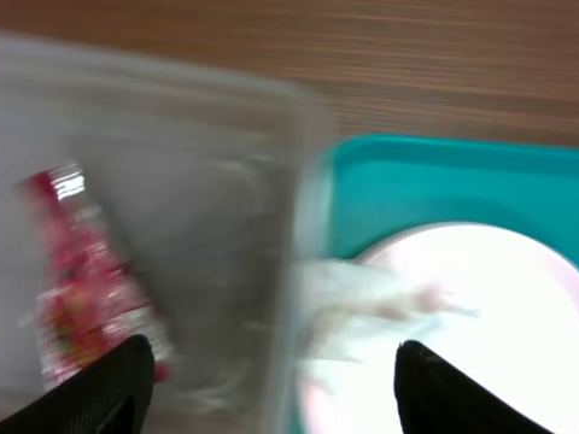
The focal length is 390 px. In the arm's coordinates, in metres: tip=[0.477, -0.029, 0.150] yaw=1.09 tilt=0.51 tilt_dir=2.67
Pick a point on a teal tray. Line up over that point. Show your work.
Teal tray: pixel (573, 197)
Going straight down, the gripper lands at: (276, 283)
Gap right in the image ~ 0.190 m
Gap up in the image ~ 0.056 m
Image right, in the arm's axes = (cos(yaw), sin(yaw)) = (cos(1.09), sin(1.09)) = (0.462, 0.887)
Image up, in the arm's axes = (-sin(yaw), cos(yaw)) = (-0.887, 0.462)
Move = gap right * image right + gap up * image up = 0.190 * (0.462, 0.887) + 0.056 * (-0.887, 0.462) = (0.038, 0.194) m
Goal = tip + move = (0.477, -0.029) + (0.038, 0.194) = (0.515, 0.165) m
Distance to move = sqrt(0.038**2 + 0.194**2) = 0.198 m
Already lined up (within 0.02 m)? 0.198 >= 0.02, so no
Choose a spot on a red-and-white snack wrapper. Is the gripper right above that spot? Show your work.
Red-and-white snack wrapper: pixel (97, 308)
Going straight down, the gripper lands at: (276, 283)
Gap right in the image ~ -0.092 m
Gap up in the image ~ -0.009 m
Image right, in the arm's axes = (cos(yaw), sin(yaw)) = (cos(1.09), sin(1.09)) = (0.462, 0.887)
Image up, in the arm's axes = (-sin(yaw), cos(yaw)) = (-0.887, 0.462)
Move = gap right * image right + gap up * image up = -0.092 * (0.462, 0.887) + (-0.009) * (-0.887, 0.462) = (-0.035, -0.086) m
Goal = tip + move = (0.477, -0.029) + (-0.035, -0.086) = (0.442, -0.115) m
Distance to move = sqrt((-0.035)**2 + (-0.086)**2) = 0.093 m
Lined up (within 0.02 m)? 0.093 >= 0.02, so no
